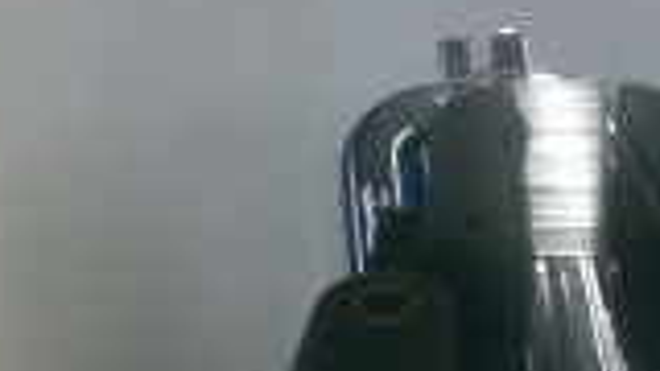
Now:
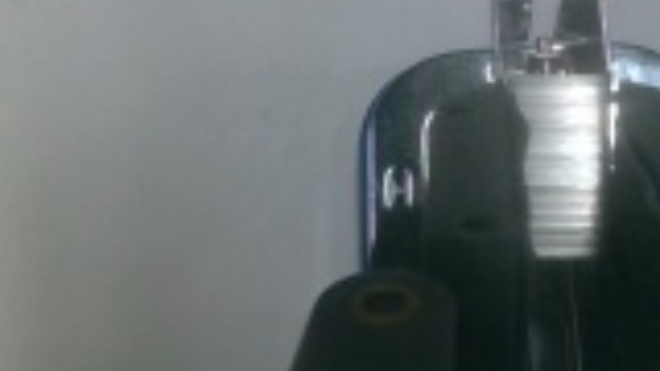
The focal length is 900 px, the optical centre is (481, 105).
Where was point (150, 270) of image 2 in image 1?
[168, 289]
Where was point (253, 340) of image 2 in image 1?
[260, 340]
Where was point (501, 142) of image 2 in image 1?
on the gripper
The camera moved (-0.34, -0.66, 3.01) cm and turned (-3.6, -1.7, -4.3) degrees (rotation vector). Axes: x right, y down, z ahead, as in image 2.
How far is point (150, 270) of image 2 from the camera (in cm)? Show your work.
In image 1: (168, 289)
Lens distortion: small
With the camera's turn undone = (168, 289) rotated by (3.6, 1.7, 4.3) degrees = (190, 207)
Parallax in y = 207 − 270 = -63 px
Pixels from centre = 207 − 105 = 102 px
Depth = (focal length × move down − pixels from centre × move ahead) ÷ parallax = (900 × (-0.66) − 102 × 3.01) ÷ (-63) = (-594 − 307.02) ÷ (-63) = -901.02 ÷ (-63) = 14.3 cm
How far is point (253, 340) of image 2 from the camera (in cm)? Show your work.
In image 1: (260, 340)
Lens distortion: small
With the camera's turn undone = (260, 340) rotated by (3.6, 1.7, 4.3) degrees = (276, 263)
Parallax in y = 263 − 340 = -77 px
Pixels from centre = 263 − 105 = 158 px
Depth = (focal length × move down − pixels from centre × move ahead) ÷ parallax = (900 × (-0.66) − 158 × 3.01) ÷ (-77) = (-594 − 475.58) ÷ (-77) = -1069.58 ÷ (-77) = 13.9 cm
